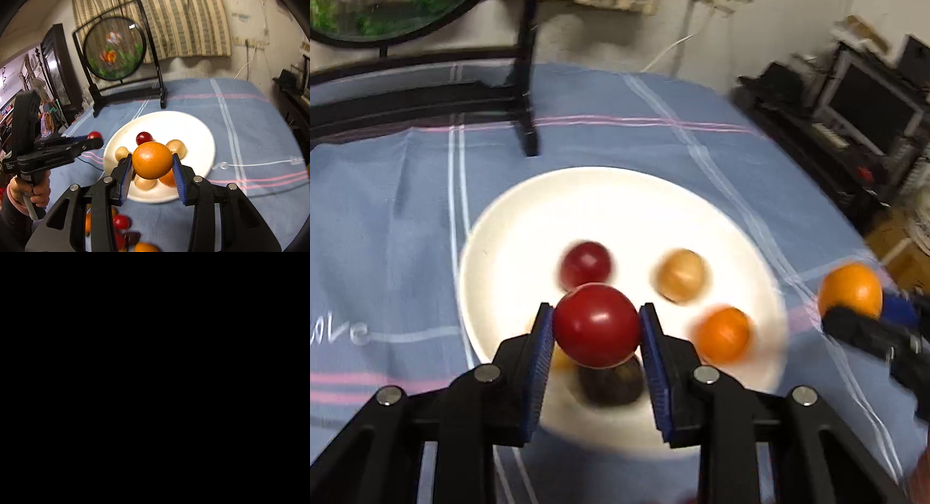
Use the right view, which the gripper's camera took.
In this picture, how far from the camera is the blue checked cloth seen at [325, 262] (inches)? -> About 7.7 in
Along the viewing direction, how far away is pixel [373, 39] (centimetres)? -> About 22.3 cm
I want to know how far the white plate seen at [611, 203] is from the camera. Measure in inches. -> About 12.3 in
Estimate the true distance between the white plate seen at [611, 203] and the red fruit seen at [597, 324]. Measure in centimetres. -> About 21.6 cm
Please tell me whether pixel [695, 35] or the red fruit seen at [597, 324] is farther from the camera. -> Pixel [695, 35]
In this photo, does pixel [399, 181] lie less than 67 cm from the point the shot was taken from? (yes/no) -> Yes
